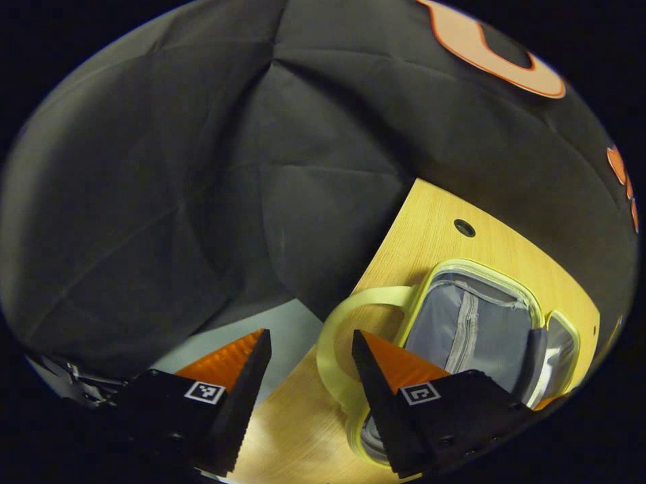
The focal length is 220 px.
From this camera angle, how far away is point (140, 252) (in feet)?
1.107

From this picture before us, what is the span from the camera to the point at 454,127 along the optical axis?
343 mm

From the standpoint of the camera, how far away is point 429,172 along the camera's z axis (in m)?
0.492

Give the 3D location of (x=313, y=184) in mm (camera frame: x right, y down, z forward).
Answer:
(-23, -176, 561)

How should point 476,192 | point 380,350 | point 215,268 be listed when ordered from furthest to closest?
1. point 215,268
2. point 476,192
3. point 380,350

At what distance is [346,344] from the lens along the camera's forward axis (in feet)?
0.637

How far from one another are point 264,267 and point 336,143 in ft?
1.748

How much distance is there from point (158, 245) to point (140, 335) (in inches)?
14.59

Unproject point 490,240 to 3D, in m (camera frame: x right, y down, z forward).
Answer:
(0.400, -0.005, 0.403)

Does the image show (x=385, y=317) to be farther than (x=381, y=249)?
No

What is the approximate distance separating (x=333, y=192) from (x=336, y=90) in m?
0.311

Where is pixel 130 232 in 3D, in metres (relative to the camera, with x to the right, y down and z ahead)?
(-0.370, -0.024, 0.297)

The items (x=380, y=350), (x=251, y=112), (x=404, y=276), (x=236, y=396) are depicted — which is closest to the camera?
(x=236, y=396)

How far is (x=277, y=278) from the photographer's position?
0.853m

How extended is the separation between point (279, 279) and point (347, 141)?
2.076 feet

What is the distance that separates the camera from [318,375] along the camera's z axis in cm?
17.3

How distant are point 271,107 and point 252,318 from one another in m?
0.964

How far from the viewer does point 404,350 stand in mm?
108

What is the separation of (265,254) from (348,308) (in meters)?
0.566

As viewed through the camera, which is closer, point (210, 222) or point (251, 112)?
point (251, 112)

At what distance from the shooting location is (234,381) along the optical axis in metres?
0.074

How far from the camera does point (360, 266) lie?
32.45 inches
